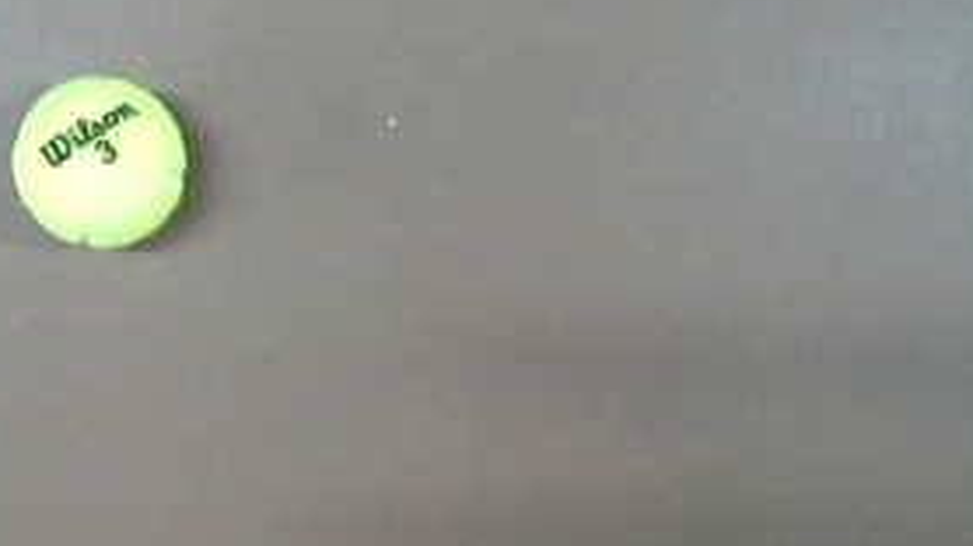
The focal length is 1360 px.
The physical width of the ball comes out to 7 centimeters.
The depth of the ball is 53 centimeters.
